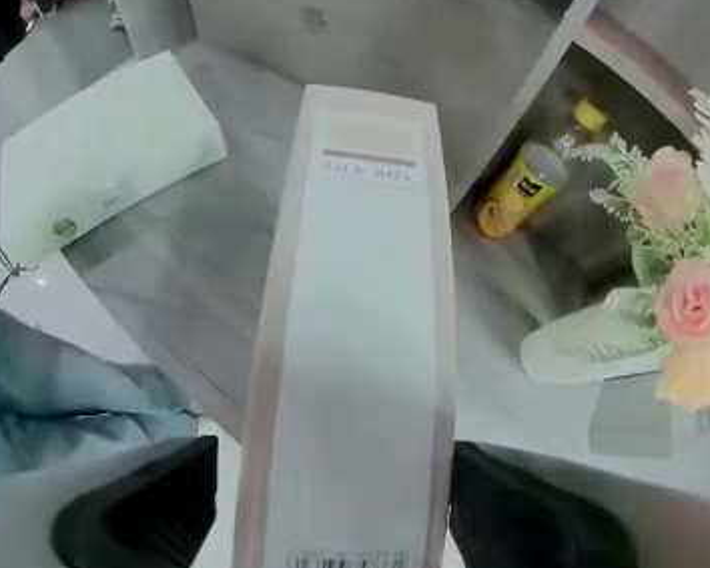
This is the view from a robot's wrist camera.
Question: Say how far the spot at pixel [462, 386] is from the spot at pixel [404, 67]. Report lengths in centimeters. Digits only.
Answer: 40.4

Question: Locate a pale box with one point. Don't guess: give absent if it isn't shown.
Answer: [99, 159]

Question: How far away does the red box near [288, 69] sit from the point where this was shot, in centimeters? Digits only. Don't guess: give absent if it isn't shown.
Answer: absent

